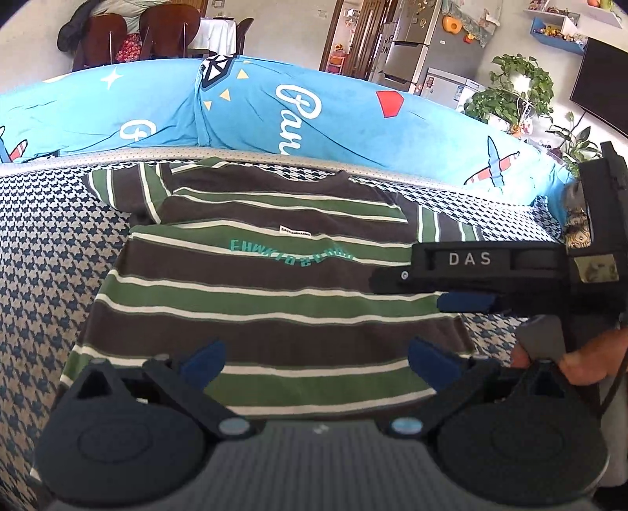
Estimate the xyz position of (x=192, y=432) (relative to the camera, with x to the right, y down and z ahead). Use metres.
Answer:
(-0.028, 0.035, 0.053)

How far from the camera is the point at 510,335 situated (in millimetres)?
299

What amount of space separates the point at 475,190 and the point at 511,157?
0.509ft

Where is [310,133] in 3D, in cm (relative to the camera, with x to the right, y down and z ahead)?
(-1.7, -24.8, 48.5)

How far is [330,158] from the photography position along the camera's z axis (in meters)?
0.513

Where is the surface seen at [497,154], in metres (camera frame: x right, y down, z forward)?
(0.429, -0.283, 0.575)

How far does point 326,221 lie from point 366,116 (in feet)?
0.883

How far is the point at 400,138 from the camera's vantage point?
0.520m

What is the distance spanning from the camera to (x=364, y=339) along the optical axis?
10.09 inches

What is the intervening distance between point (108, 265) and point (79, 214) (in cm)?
12.6

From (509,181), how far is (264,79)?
2.030 feet

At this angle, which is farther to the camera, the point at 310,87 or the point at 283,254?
the point at 310,87

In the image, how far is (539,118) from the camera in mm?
1278

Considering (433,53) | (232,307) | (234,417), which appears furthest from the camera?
(433,53)

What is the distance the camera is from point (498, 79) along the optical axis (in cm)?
134.6

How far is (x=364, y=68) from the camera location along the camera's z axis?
357.8 cm

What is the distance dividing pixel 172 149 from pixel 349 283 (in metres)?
0.377

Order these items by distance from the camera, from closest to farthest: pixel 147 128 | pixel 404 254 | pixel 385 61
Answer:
pixel 404 254, pixel 147 128, pixel 385 61

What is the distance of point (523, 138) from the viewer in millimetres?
1370

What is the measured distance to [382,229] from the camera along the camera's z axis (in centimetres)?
38.7

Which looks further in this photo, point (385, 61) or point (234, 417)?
point (385, 61)

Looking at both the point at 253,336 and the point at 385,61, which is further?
the point at 385,61

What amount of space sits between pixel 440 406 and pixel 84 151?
2.078ft
